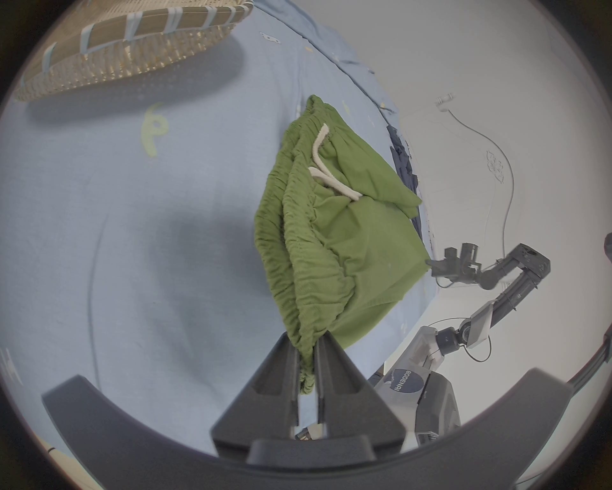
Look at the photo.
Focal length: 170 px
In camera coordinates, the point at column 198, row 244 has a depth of 9.8 centimetres.
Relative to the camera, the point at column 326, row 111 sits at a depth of 21.2 centimetres.
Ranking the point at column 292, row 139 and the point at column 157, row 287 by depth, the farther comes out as the point at column 292, row 139.
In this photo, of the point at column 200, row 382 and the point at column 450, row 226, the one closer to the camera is the point at column 200, row 382.
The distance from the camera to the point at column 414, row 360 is 30.3 centimetres.
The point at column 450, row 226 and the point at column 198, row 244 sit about 119.2 centimetres from each other.
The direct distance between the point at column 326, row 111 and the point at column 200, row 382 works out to 34.1 centimetres.
